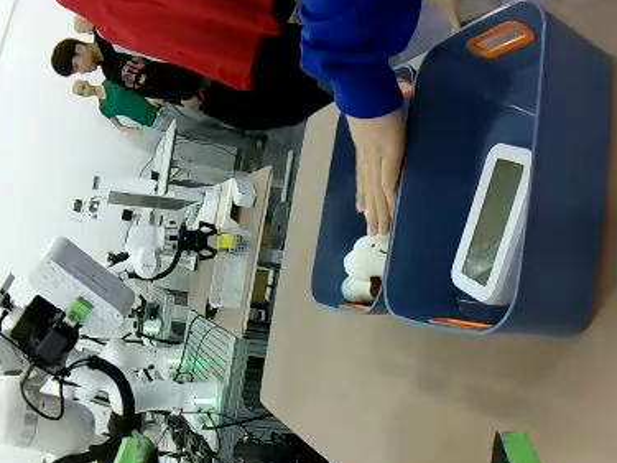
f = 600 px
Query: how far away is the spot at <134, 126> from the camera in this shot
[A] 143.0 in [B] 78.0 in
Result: [A]
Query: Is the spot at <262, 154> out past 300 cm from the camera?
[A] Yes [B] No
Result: [A]
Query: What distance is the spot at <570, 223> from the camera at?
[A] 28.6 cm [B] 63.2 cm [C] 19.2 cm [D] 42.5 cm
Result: [D]
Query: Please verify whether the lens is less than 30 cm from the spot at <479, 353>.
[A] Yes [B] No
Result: [B]
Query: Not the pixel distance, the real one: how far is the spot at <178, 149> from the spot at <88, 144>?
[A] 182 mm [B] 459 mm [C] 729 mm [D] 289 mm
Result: [C]
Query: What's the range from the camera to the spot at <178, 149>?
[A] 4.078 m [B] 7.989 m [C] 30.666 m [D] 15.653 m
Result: [A]
